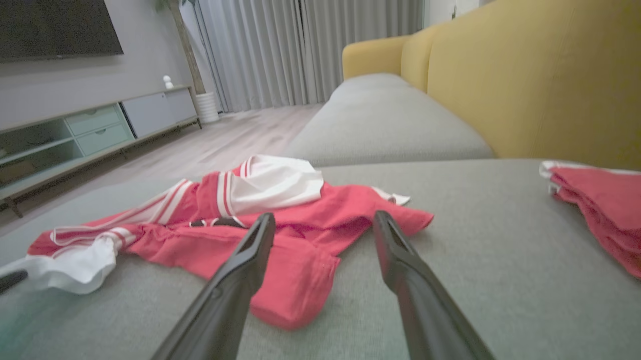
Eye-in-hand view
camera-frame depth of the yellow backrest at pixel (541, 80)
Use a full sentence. The yellow backrest at pixel (541, 80) appears at a camera distance of 0.47 metres.
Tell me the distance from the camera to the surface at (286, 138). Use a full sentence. The distance between the camera and the surface at (286, 138) comes out to 2.08 metres.
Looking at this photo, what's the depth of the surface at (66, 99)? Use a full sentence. Measured from the camera, the surface at (66, 99) is 1.81 metres away.
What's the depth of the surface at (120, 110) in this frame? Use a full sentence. Relative to the camera, the surface at (120, 110) sits at a depth of 1.94 metres.
